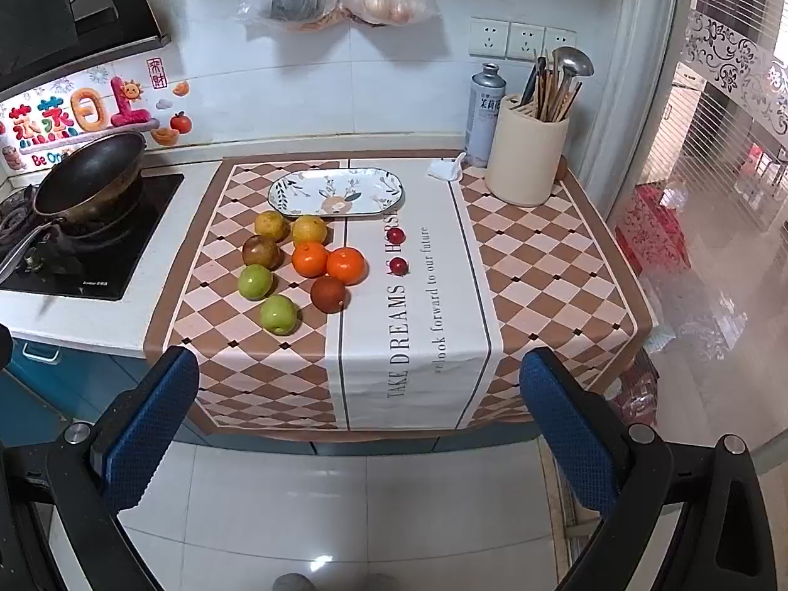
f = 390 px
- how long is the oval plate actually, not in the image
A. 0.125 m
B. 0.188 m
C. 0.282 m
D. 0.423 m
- C. 0.282 m
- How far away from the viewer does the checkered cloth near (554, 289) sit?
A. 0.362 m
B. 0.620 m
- B. 0.620 m
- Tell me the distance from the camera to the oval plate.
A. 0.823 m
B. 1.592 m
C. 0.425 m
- A. 0.823 m
